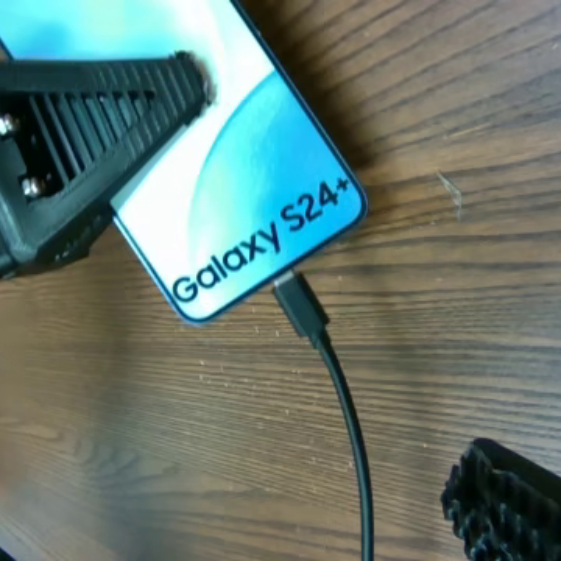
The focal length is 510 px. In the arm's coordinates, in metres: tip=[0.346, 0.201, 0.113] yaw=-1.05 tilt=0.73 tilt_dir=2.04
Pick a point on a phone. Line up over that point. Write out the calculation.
Phone: at (246, 197)
Going straight down, the gripper lands at: (450, 279)
Offset right in the picture ~ -0.052 m
Offset up in the picture ~ 0.030 m
Picture right, in the arm's axes = (cos(yaw), sin(yaw)) = (cos(-1.05), sin(-1.05)) = (0.498, -0.867)
Picture up, in the arm's axes = (-sin(yaw), cos(yaw)) = (0.867, 0.498)
Move = offset right * picture right + offset up * picture up = -0.052 * (0.498, -0.867) + 0.030 * (0.867, 0.498) = (0.000, 0.060) m
Goal = tip + move = (0.346, 0.201) + (0.000, 0.060) = (0.346, 0.261) m
Length of the move = sqrt(0.000**2 + 0.060**2) = 0.060 m
Lined up already (within 0.02 m)? 0.060 >= 0.02, so no
